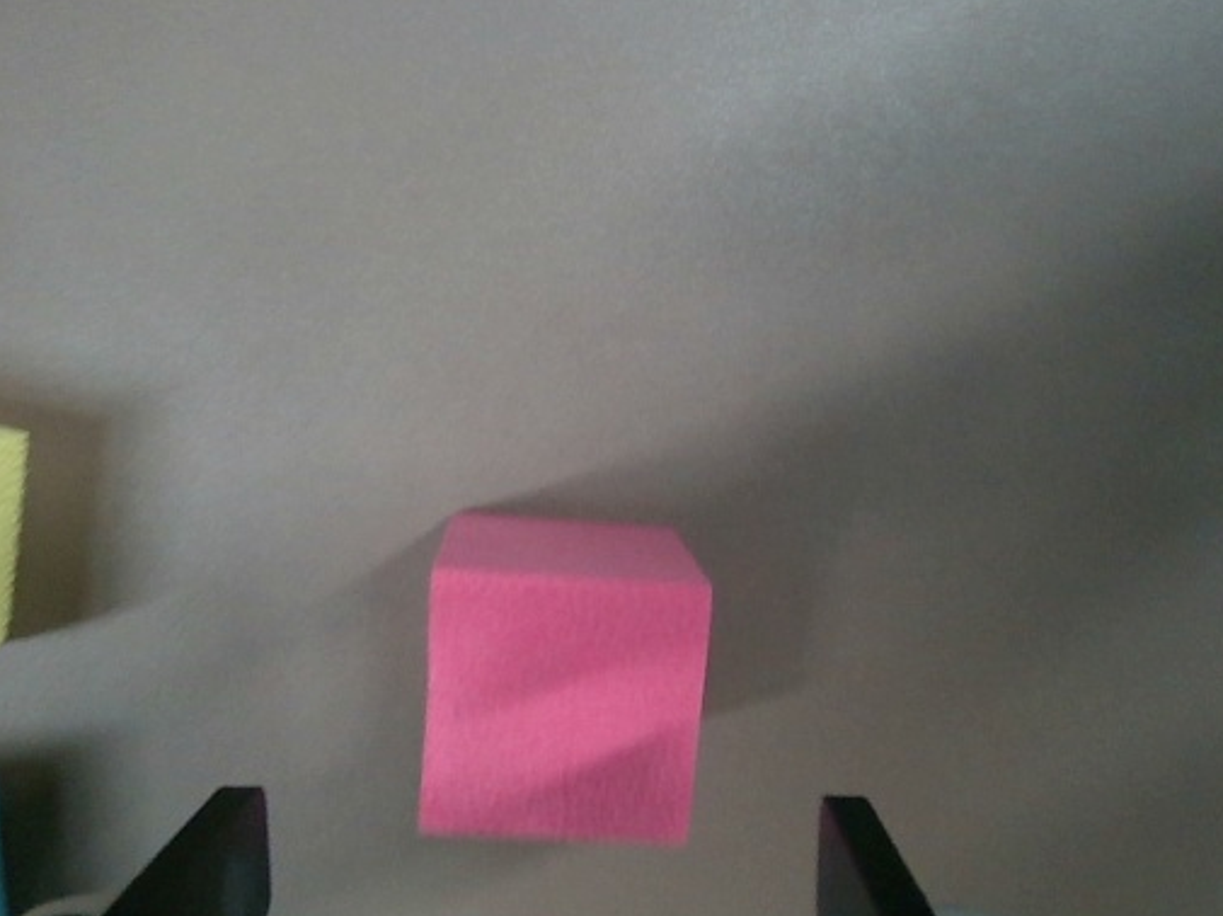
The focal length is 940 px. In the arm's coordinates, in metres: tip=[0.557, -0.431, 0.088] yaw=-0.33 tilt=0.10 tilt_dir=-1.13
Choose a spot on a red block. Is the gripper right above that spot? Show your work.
Red block: at (565, 677)
Where the gripper would land: (543, 748)
Gap right in the image ≈ 0.005 m
Gap up in the image ≈ 0.016 m
Image right, in the arm's axes = (cos(yaw), sin(yaw)) = (cos(-0.33), sin(-0.33)) = (0.946, -0.324)
Image up, in the arm's axes = (-sin(yaw), cos(yaw)) = (0.324, 0.946)
Move = gap right · image right + gap up · image up = 0.005 · (0.946, -0.324) + 0.016 · (0.324, 0.946) = (0.010, 0.014) m
Goal = tip + move = (0.557, -0.431) + (0.010, 0.014) = (0.567, -0.417) m
Length of the move = √(0.010² + 0.014²) = 0.017 m
Lined up (within 0.02 m)? 0.017 < 0.02, so yes
